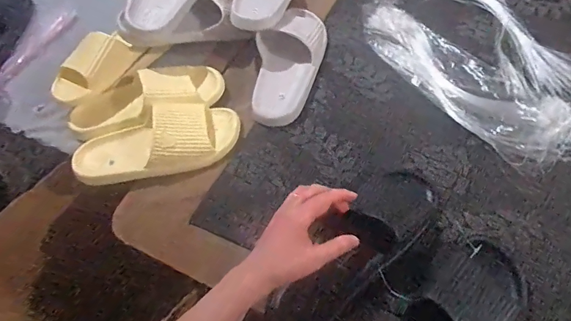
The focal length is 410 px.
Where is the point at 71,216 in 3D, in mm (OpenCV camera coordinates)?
(-382, 99, 775)

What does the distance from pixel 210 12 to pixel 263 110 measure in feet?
0.744

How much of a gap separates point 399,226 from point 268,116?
0.923ft

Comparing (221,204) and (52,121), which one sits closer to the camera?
(221,204)

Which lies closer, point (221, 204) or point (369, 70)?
point (221, 204)

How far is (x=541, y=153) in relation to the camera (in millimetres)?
574

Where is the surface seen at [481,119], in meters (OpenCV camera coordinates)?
(0.308, -0.064, 0.618)

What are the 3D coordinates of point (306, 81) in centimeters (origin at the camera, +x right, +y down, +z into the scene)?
(3.7, -13.4, 68.7)

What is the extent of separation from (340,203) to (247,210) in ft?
0.522

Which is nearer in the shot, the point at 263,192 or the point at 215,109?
the point at 263,192

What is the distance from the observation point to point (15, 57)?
2.719ft

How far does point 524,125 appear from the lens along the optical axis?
0.582 metres

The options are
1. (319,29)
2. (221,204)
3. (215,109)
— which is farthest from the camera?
(319,29)

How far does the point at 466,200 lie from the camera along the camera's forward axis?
553mm

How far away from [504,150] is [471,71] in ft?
0.532

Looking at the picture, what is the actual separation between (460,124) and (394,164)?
137 mm

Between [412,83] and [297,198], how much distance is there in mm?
335

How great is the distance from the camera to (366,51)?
0.737 m

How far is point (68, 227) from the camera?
760mm

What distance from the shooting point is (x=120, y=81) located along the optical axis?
734 millimetres

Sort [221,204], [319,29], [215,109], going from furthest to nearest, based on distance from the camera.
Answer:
[319,29] > [215,109] > [221,204]

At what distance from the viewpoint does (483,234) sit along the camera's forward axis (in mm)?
514

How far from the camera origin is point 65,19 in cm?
88.4
